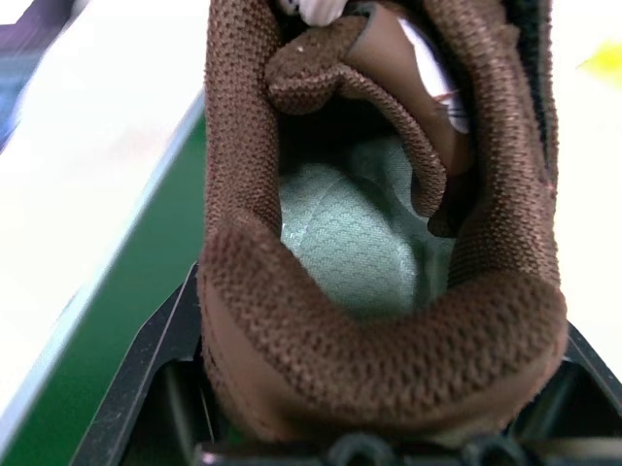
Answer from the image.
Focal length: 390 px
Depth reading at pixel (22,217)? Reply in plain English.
In this image, the depth of pixel (22,217) is roughly 216mm.
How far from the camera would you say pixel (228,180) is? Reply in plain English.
The depth of pixel (228,180) is 62mm.
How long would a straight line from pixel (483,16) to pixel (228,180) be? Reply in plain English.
Measured in 3D, the distance from pixel (483,16) to pixel (228,180) is 45mm.
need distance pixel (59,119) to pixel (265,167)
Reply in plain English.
Taking depth into account, pixel (59,119) and pixel (265,167) are 274mm apart.
